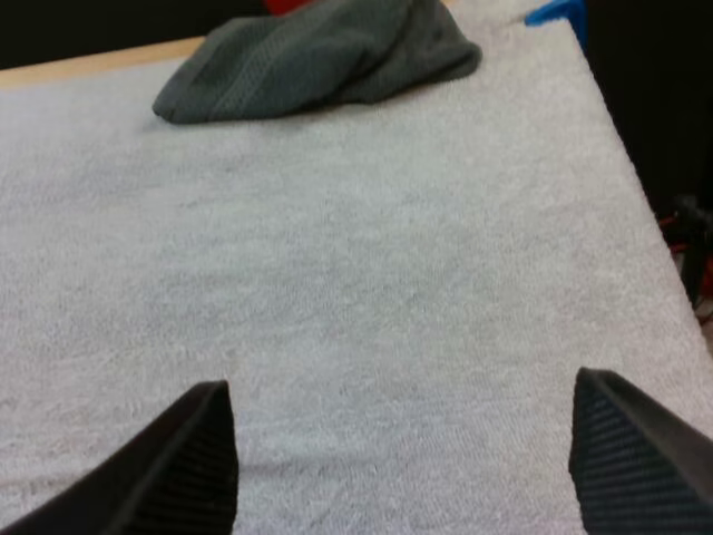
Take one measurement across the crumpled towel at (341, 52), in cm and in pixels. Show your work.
Actual span ≈ 25.6 cm
Edges: (169, 79), (462, 34)
Span in the image = sqrt((462 - 169)^2 + (79 - 34)^2) = 296 px
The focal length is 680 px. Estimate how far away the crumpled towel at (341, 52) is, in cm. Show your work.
Depth = focal length * actual span / span in the image = 680 * 25.6 / 296 = 58.8 cm
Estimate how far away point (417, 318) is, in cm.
41.1
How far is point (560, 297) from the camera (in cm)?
40.5
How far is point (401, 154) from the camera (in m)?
0.521
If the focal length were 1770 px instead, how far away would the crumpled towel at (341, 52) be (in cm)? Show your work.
Depth = focal length * actual span / span in the image = 1770 * 25.6 / 296 = 153.1 cm
